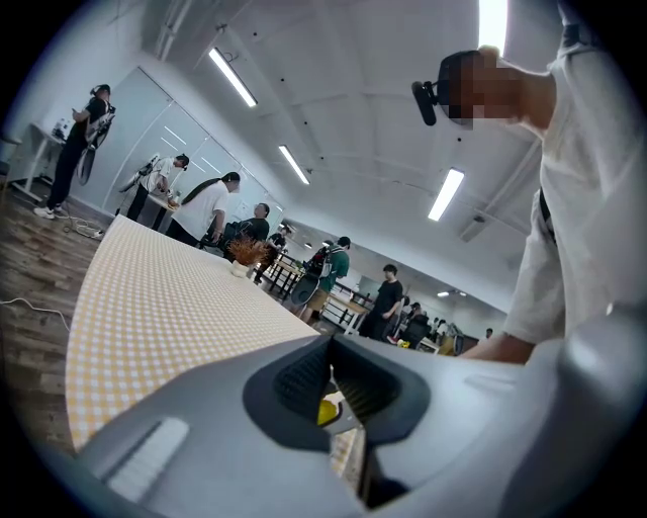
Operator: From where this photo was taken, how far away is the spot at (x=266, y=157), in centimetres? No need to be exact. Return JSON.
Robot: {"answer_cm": 347}
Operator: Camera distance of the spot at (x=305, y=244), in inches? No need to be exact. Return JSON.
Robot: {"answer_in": 244}
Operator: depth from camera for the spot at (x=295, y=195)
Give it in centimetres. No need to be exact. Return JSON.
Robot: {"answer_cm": 501}
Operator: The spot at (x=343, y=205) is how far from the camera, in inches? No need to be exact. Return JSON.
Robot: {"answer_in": 174}
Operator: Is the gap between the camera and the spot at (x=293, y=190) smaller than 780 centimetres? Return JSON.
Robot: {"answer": true}
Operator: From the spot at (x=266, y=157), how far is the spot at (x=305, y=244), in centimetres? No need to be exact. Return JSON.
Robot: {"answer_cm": 353}
